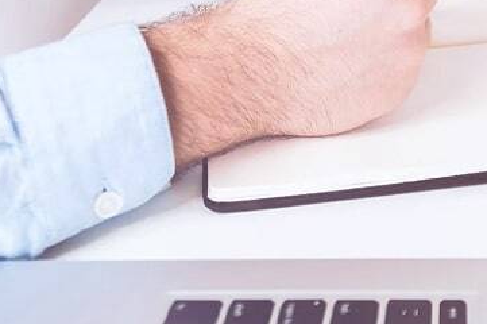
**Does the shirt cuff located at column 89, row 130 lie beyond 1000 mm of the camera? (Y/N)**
N

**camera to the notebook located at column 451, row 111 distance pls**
approximately 657 mm

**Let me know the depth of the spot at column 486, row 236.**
approximately 568 mm

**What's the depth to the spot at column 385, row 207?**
approximately 595 mm

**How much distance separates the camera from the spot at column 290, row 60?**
approximately 632 mm

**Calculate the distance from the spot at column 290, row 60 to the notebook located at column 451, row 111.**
approximately 91 mm

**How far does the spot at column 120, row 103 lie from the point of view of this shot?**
approximately 587 mm

